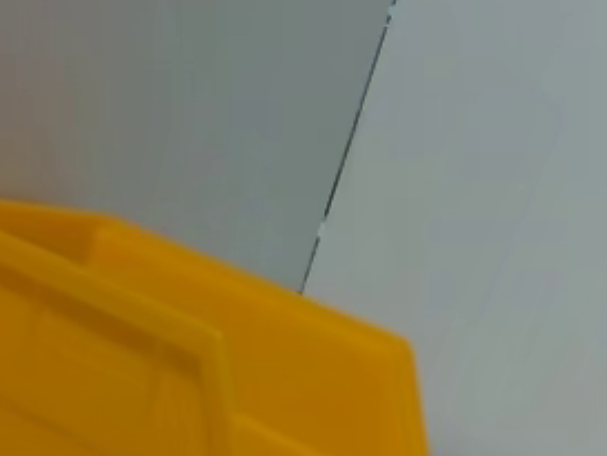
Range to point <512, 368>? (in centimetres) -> 86.5
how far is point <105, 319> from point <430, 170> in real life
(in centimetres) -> 44.2
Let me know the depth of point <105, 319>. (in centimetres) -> 48.1
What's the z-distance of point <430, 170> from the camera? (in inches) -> 35.0
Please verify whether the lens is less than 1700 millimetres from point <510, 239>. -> Yep
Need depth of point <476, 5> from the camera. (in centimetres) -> 87.9
